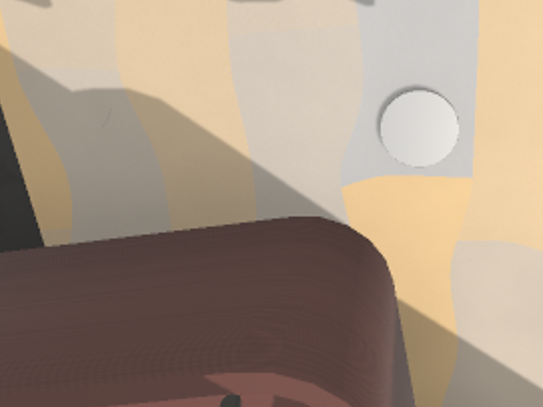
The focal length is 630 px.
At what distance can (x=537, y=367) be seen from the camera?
0.750 ft

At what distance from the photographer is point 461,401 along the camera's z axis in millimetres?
243

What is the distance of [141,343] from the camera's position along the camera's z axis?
171 millimetres

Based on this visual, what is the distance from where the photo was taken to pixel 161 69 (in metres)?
0.211

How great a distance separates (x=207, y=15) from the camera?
20.0 cm

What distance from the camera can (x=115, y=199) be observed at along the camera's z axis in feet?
0.768

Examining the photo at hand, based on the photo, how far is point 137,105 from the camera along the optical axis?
0.217 metres

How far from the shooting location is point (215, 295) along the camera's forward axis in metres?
0.184
